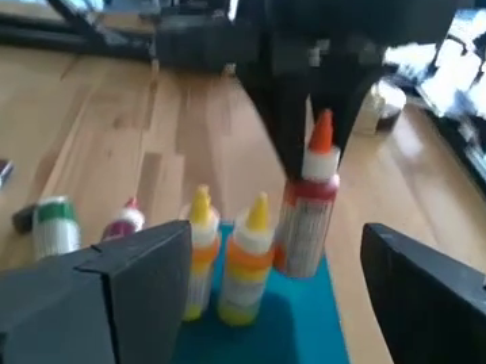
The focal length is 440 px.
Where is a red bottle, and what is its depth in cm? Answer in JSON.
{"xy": [309, 195], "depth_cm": 27.4}
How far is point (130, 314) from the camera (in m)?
0.07
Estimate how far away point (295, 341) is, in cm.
33.0
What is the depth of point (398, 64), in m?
0.75
